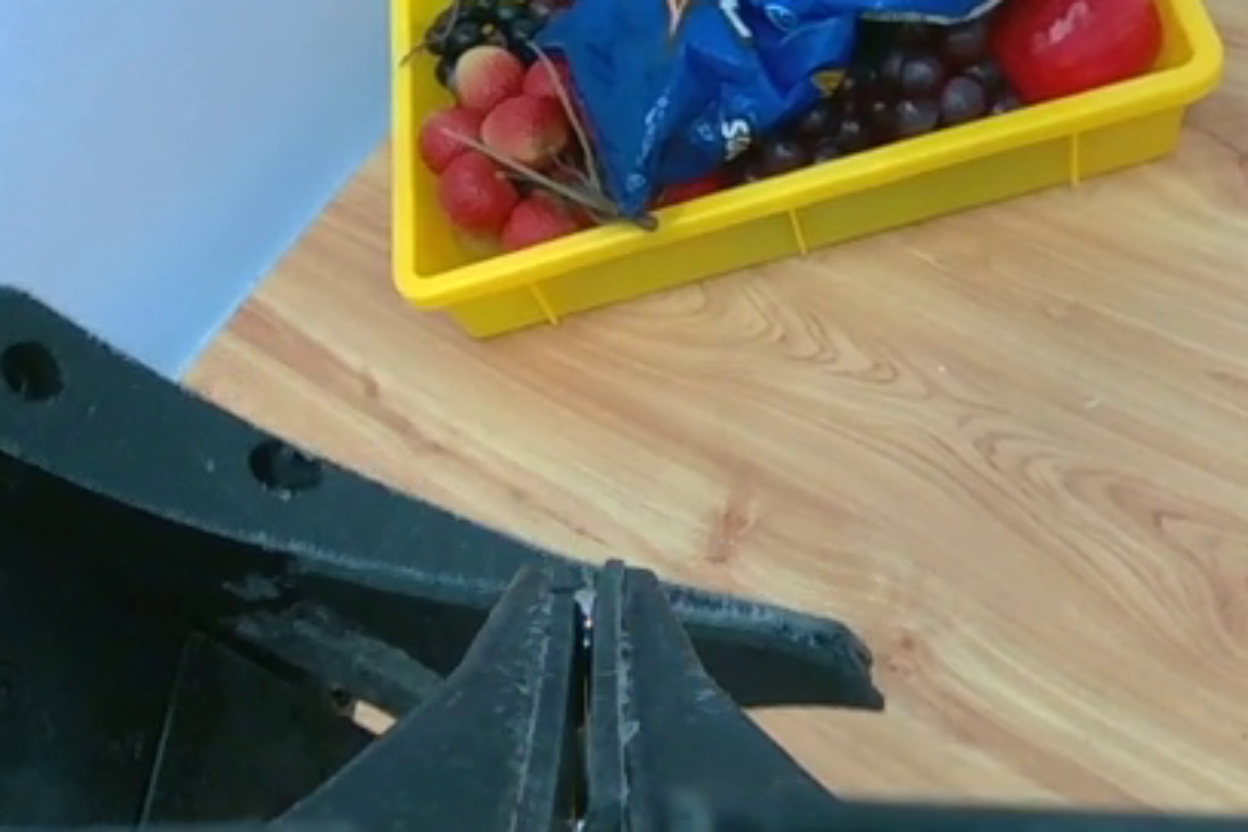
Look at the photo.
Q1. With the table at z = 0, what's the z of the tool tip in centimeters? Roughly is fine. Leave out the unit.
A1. 38

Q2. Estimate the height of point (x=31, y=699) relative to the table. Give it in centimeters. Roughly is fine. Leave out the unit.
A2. 38

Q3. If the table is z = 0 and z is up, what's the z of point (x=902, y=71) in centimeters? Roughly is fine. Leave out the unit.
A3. 7

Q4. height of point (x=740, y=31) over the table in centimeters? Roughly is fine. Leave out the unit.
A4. 11

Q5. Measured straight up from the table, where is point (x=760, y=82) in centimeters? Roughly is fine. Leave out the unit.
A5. 9

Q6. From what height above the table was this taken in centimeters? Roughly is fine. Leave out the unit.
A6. 51

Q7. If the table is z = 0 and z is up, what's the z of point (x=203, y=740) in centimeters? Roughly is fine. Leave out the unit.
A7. 36

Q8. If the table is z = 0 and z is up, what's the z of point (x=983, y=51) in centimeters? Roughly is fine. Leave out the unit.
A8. 7

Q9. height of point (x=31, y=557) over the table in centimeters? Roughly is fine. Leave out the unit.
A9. 39

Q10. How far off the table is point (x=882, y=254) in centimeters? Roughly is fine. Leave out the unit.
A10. 0

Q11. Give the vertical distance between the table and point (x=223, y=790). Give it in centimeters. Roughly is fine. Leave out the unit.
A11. 35

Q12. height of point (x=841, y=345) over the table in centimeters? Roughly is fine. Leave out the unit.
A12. 0

